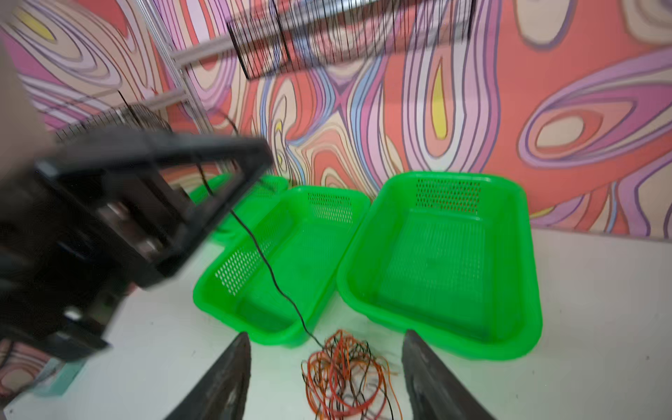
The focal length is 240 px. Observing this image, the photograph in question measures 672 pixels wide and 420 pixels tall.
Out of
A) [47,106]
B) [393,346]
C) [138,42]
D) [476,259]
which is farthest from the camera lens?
[138,42]

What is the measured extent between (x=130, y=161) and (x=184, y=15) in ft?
2.613

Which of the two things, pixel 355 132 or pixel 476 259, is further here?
pixel 355 132

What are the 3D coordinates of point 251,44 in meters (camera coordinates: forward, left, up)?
(0.605, 0.184, 0.397)

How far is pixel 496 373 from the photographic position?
0.322 metres

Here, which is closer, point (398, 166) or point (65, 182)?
point (65, 182)

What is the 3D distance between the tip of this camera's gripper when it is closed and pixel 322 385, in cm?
33.6

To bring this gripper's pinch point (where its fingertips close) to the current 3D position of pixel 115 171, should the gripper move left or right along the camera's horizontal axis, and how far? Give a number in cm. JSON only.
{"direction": "left", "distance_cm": 7.8}

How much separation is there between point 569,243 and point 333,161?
21.23 inches

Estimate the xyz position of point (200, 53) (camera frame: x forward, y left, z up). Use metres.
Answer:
(0.654, 0.339, 0.404)

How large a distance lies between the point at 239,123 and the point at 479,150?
689 millimetres

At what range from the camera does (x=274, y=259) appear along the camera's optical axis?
597 millimetres

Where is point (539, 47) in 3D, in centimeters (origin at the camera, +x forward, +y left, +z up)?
(37.8, -34.8, 24.3)

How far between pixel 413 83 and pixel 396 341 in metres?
0.465

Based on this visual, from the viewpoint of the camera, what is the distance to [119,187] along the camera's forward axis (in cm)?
9.5

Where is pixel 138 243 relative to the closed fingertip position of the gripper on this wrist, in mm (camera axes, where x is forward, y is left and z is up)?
(11, 81, 36)

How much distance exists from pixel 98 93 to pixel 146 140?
0.744 m

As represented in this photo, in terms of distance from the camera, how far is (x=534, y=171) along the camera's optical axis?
46.9 centimetres

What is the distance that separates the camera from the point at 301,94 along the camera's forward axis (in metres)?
0.624

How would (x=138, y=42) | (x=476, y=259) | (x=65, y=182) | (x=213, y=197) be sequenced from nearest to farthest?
(x=65, y=182) → (x=213, y=197) → (x=476, y=259) → (x=138, y=42)

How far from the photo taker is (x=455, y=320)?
0.385 m

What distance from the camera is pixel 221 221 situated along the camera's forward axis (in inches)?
4.69

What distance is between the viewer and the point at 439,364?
72 mm

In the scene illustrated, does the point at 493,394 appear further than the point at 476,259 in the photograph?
No

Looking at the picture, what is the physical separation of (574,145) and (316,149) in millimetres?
548

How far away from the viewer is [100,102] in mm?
602

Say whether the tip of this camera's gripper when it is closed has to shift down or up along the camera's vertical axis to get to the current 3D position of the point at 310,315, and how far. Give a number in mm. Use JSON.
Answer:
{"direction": "down", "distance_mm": 99}
